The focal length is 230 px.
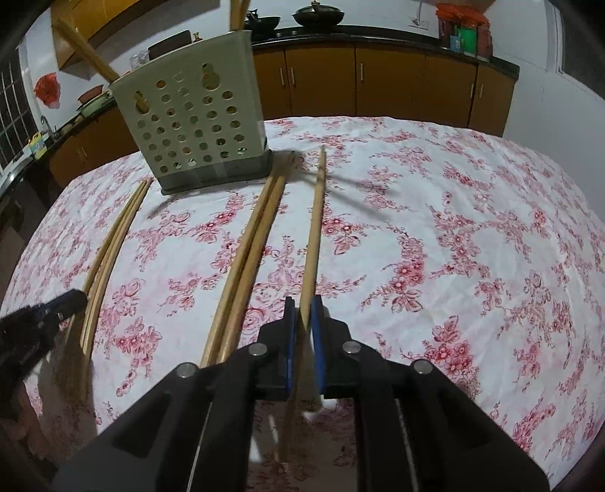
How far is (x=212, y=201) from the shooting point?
20.8cm

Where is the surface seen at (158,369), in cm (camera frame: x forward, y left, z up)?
(11.2, 9.0, -7.8)

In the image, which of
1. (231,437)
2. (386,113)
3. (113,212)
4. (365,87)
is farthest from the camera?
(386,113)

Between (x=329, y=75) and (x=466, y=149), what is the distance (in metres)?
1.132

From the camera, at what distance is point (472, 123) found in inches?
43.33

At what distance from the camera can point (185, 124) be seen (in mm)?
170

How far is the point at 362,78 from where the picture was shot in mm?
1026

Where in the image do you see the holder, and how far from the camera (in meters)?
(192, 125), 0.172 meters

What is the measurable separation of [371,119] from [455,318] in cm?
30.6

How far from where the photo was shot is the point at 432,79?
943 mm

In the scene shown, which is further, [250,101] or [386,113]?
[386,113]

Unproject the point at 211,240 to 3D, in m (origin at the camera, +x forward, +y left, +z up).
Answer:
(0.175, 0.071, 0.005)

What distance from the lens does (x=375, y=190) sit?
0.197 metres

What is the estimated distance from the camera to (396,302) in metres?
0.129

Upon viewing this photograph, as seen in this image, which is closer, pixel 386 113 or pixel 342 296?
pixel 342 296

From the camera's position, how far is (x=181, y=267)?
0.161m

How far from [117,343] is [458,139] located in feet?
1.558

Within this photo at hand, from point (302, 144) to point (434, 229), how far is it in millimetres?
180
